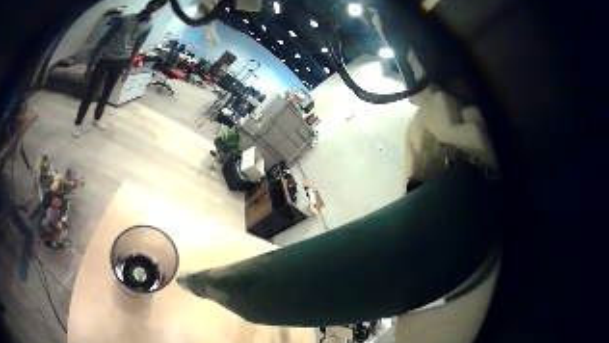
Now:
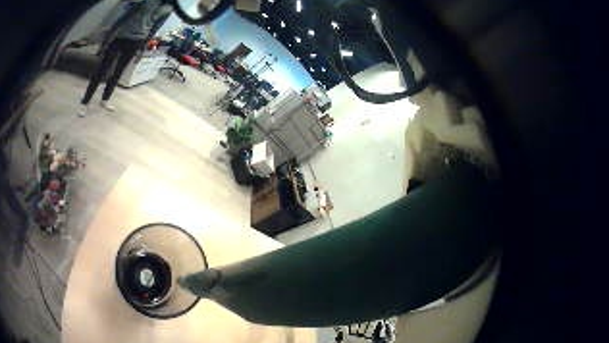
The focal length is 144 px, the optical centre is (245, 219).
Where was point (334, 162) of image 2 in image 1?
[322, 161]
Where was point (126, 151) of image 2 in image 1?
[121, 167]
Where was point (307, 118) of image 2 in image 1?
[292, 120]
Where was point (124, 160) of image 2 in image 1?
[119, 176]
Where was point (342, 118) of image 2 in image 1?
[326, 117]
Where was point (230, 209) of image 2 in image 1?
[224, 215]
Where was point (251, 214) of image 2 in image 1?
[245, 219]
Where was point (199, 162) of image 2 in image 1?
[192, 173]
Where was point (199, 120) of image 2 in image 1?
[189, 132]
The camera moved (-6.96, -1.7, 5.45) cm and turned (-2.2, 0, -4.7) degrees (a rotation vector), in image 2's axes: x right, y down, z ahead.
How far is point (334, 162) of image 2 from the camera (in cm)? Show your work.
Match in image 1: (322, 161)
Lens distortion: too large to triangulate
Estimated depth: about 173.0 cm
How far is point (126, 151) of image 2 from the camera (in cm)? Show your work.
Match in image 1: (121, 167)
Lens distortion: too large to triangulate
Estimated depth: about 102.0 cm
